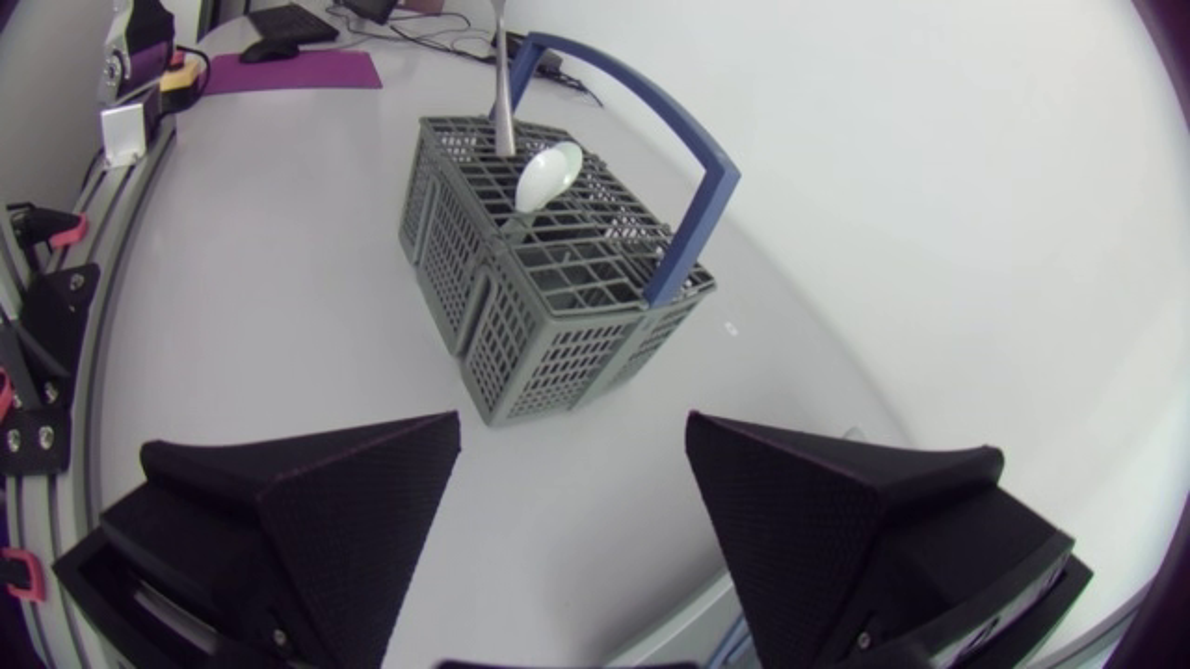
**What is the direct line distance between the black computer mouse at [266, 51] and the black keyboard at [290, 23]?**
29.0 cm

